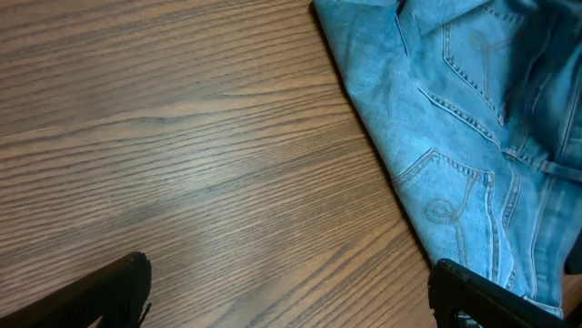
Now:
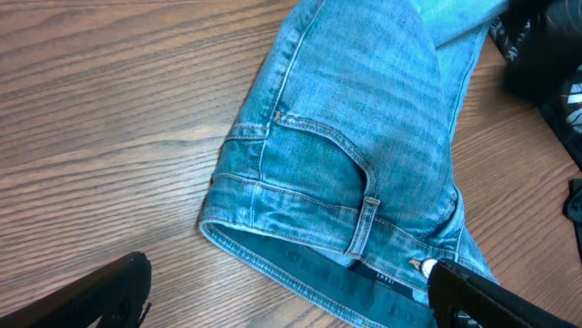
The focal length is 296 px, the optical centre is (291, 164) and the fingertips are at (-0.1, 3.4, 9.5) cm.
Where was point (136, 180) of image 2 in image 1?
[113, 159]
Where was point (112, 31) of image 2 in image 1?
[81, 1]
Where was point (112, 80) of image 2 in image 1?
[82, 52]
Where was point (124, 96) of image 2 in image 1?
[96, 69]
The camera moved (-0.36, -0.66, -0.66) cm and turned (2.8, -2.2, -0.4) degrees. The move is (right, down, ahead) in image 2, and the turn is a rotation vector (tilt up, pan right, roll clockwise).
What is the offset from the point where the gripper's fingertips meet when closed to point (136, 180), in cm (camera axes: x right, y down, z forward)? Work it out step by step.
In image 1: (113, 159)
Lens distortion: small
Corrected for the turn = (113, 159) rotated by (-2.8, 2.2, 0.4) degrees = (128, 172)
Shift in x = 128 − 136 = -8 px, too small to triangulate
Estimated depth ≈ 22.8 cm
Right of the camera = (x − centre x) × depth ÷ focal length = (136 − 291) × 22.8 ÷ 296 = -11.9 cm
Down from the camera = (y − centre y) × depth ÷ focal length = (180 − 164) × 22.8 ÷ 296 = 1.2 cm
From the fingertips = (right, down, depth) − fingertips = (-11.9, 1.2, 22.8) − (-0.1, 3.4, 9.5) = (-11.8, -2.2, 13.3) cm
Between the fingers? no
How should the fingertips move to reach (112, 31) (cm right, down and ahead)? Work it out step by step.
In image 1: (81, 1)
Lens distortion: small
Corrected for the turn = (81, 1) rotated by (-2.8, 2.2, 0.4) degrees = (104, 22)
Shift in y = 22 − 31 = -9 px, too small to triangulate
Estimated depth ≈ 24.7 cm
Right of the camera ≈ -15.2 cm
Down from the camera ≈ -11.2 cm
From the fingertips = (right, down, depth) − fingertips = (-15.2, -11.2, 24.7) − (-0.1, 3.4, 9.5) = (-15.1, -14.6, 15.2) cm
Between the fingers? no
